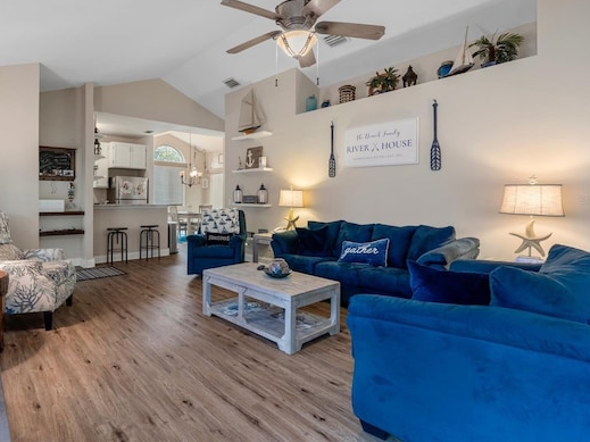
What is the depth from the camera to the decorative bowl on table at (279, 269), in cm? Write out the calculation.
Edge pixels: (263, 270), (291, 270)
Physical size across the line of sight ~ 25.7 cm
Apparent size = 291 - 263 = 28 px
Focal length ~ 350 px
Depth = focal length * physical size / apparent size = 350 * 25.7 / 28 = 321.2 cm
